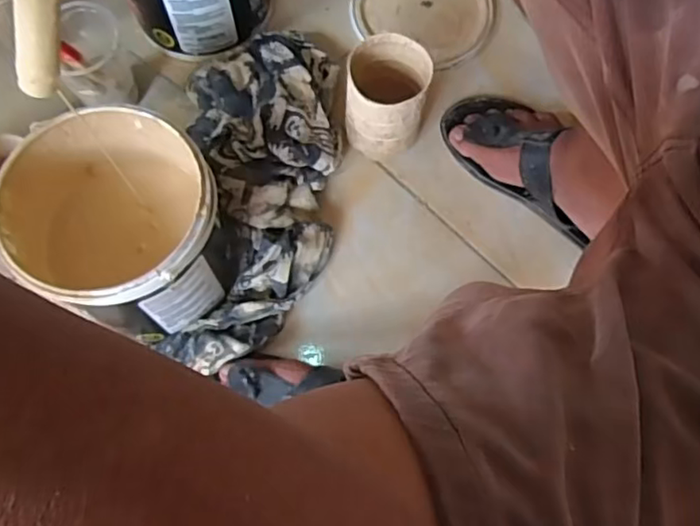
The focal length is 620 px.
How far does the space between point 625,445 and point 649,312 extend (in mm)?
124

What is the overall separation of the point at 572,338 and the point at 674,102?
0.640 ft

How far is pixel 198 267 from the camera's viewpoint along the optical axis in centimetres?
56.6

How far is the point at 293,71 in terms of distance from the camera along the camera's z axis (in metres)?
0.702

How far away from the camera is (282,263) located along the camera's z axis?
0.641 meters

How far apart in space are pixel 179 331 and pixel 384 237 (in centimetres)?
24.9

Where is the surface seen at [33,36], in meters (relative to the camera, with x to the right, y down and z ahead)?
(-0.187, -0.134, 0.359)

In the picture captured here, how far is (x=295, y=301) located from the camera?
66.7 cm

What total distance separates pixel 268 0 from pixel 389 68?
199 mm

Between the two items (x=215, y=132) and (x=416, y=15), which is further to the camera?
(x=416, y=15)

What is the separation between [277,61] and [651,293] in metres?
0.514

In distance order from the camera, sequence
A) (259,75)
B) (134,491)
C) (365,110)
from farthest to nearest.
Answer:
(259,75)
(365,110)
(134,491)

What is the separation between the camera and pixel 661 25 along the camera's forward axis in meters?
0.401

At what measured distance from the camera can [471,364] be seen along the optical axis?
0.872ft

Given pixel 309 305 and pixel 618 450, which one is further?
pixel 309 305

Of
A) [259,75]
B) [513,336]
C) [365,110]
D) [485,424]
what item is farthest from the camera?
[259,75]

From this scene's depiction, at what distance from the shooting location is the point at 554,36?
47.4cm

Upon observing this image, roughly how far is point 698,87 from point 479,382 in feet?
0.846

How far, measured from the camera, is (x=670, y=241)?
369 mm

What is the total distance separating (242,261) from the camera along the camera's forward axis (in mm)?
677

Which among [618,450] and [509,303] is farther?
[509,303]

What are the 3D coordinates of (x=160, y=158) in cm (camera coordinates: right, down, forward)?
(-19.0, -10.4, 61.1)

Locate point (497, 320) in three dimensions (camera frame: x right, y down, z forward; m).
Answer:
(0.071, 0.028, 0.301)
